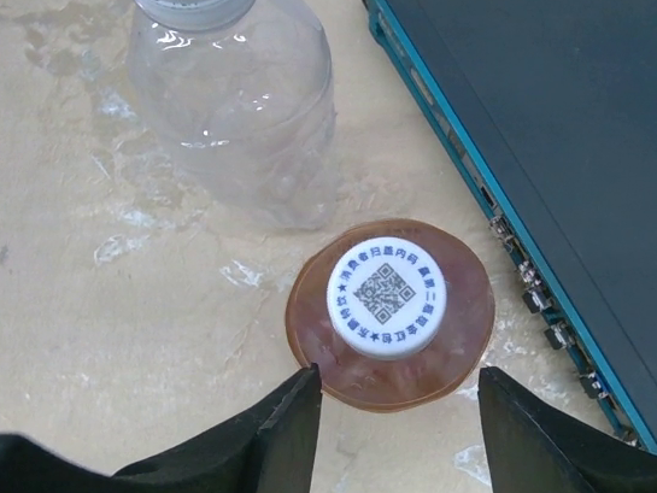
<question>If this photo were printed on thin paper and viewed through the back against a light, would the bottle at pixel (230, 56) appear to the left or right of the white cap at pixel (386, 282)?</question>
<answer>right</answer>
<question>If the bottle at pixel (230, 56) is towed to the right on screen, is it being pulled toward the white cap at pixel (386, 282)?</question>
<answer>yes</answer>
